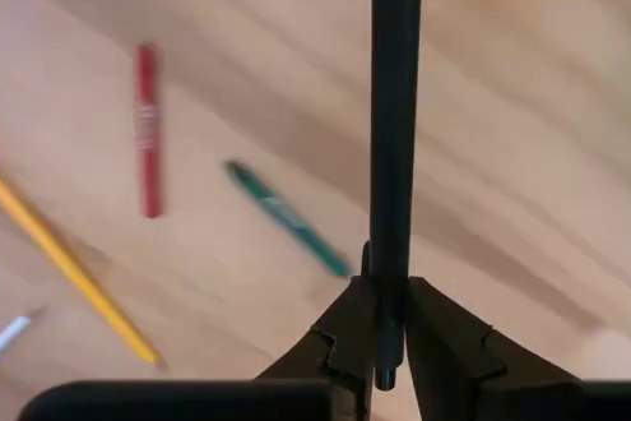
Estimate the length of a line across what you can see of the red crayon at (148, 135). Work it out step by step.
Physical size ≈ 9.0 cm
Endpoints: (147, 43), (149, 217)
Apparent size = √((149 − 147)² + (217 − 43)²) = 174 px
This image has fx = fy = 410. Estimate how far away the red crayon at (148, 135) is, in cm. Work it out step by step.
Depth = focal length × physical size / apparent size = 410 × 9.0 / 174 = 21.2 cm
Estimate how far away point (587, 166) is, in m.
0.207
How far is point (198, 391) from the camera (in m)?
0.035
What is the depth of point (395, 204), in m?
0.095
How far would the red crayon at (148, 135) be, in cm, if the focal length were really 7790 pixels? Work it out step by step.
Depth = focal length × physical size / apparent size = 7790 × 9.0 / 174 = 402.9 cm
